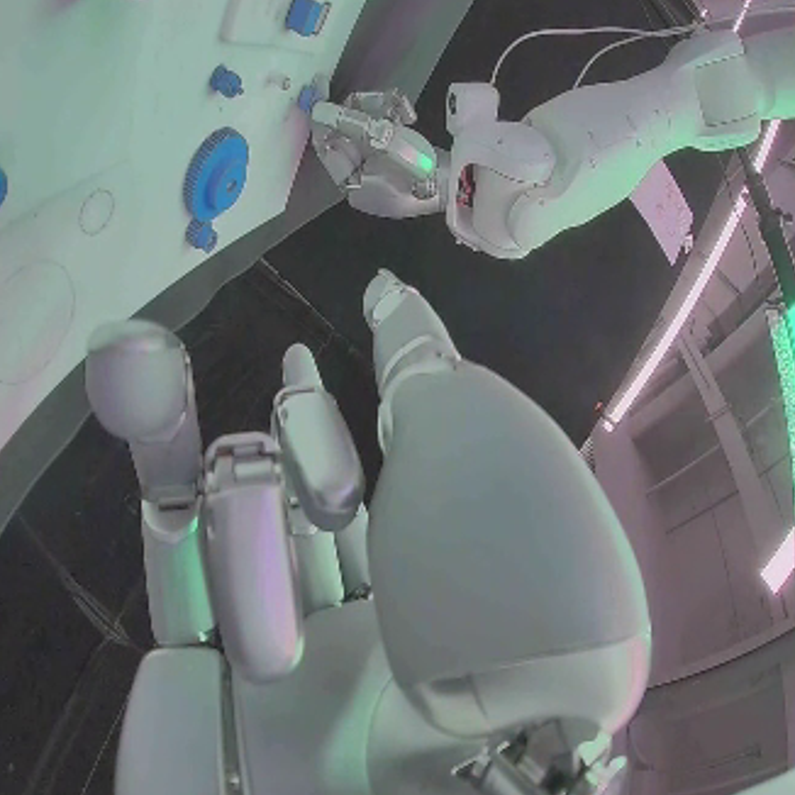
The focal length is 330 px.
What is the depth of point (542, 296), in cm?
98.4
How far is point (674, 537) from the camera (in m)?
2.067
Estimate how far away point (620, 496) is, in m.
2.046
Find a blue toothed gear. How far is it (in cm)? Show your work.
Position in the image: (218, 169)
Opposite edges: (195, 218), (238, 132)
Size in the image = √((238 − 195)² + (218 − 132)²) = 96 px
Actual size ≈ 5.9 cm
Depth = focal length × actual size / size in the image = 330 × 5.9 / 96 = 20.3 cm
